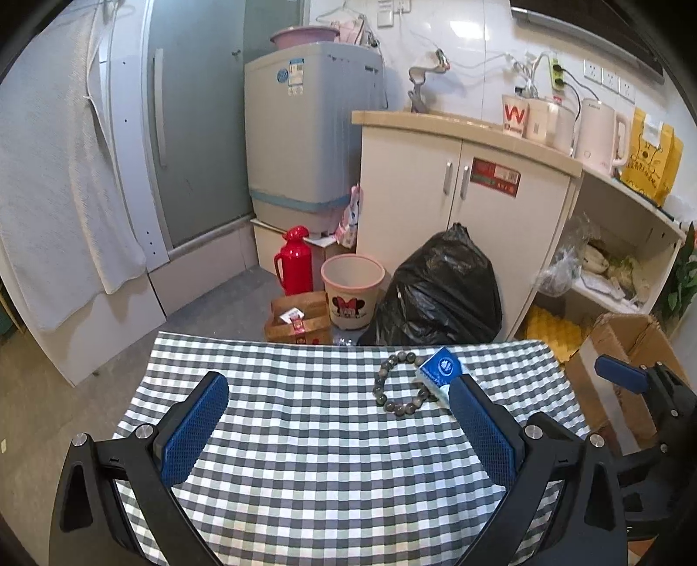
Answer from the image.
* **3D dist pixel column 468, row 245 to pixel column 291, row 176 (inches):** 26.8
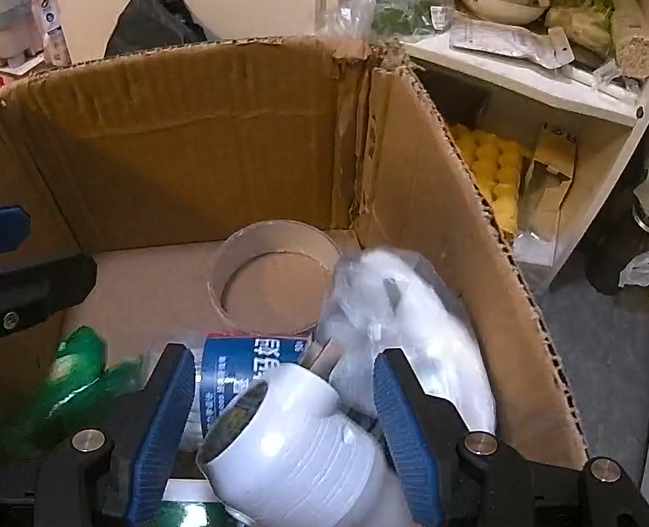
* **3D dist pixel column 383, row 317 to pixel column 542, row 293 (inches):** 33.2
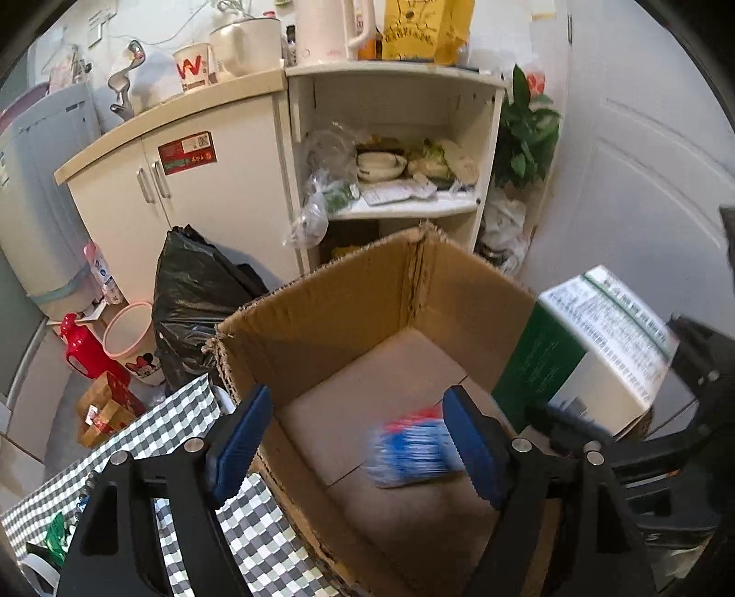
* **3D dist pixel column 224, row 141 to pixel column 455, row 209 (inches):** 22.6
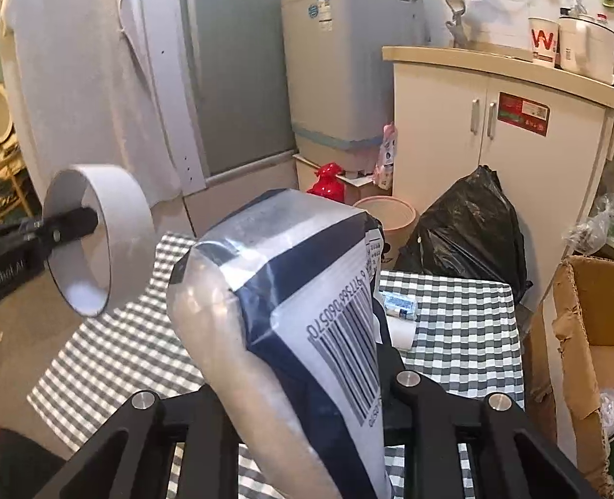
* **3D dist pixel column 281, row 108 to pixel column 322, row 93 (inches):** 13.2
